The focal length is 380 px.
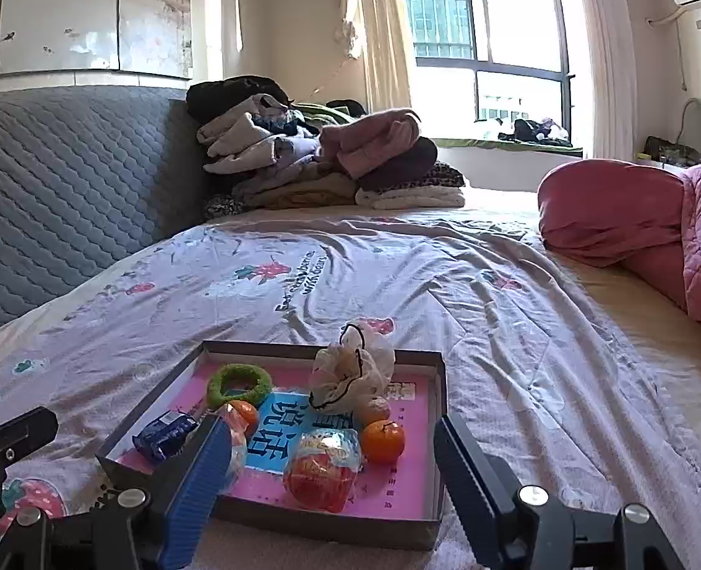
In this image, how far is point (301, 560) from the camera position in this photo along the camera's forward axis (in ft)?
0.695

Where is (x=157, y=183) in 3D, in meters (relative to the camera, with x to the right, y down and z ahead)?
(-0.668, -0.371, 1.178)

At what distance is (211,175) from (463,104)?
2603mm

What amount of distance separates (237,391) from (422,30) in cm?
363.2

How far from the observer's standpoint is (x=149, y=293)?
0.675 m

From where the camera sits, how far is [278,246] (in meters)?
0.879

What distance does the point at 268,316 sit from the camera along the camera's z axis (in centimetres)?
57.6

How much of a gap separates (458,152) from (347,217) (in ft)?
6.589

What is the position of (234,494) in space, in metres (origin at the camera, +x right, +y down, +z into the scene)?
(-0.095, 0.170, 0.267)

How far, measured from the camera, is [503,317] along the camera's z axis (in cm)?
52.4

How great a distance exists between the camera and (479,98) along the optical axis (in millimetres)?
3078

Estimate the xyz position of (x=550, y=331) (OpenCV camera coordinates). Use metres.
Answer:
(0.285, 0.060, 0.484)

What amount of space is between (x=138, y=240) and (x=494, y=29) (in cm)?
348.8

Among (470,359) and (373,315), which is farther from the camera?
(373,315)

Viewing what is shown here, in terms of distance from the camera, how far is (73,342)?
0.508 meters

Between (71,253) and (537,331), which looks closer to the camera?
(537,331)

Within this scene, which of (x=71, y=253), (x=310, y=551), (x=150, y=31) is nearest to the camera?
(x=310, y=551)

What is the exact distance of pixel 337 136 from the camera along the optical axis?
129.9 centimetres

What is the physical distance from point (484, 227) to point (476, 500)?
0.997 m

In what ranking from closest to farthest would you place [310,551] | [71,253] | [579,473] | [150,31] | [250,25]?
[310,551], [579,473], [71,253], [150,31], [250,25]

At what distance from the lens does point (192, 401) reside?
391 mm

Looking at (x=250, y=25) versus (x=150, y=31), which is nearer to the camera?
(x=150, y=31)

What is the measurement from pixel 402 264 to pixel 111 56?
1.434 metres
